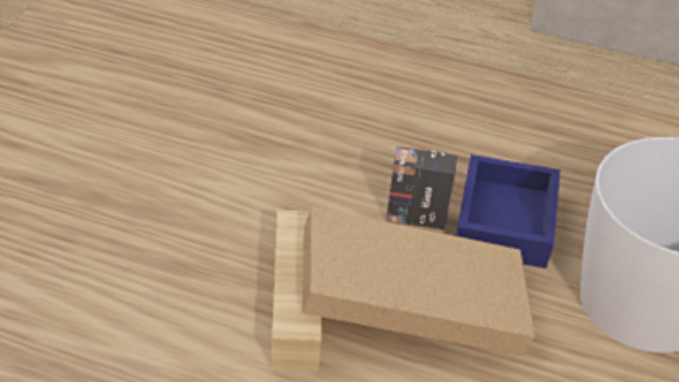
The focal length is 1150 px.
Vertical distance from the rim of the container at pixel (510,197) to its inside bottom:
2.0 cm
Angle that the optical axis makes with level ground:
42 degrees
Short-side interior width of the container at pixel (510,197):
5.8 cm
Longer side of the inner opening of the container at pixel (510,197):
7.4 cm
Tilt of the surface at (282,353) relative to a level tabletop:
90 degrees
